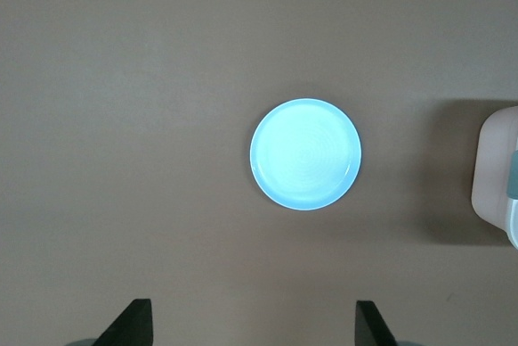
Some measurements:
- gripper-frame in-plane gripper move to the light blue plate located at [304, 145]: right: 2 inches; up: 4 inches
- fingers to the light blue plate located at [304, 145] forward along the gripper's pointing direction: 17 inches
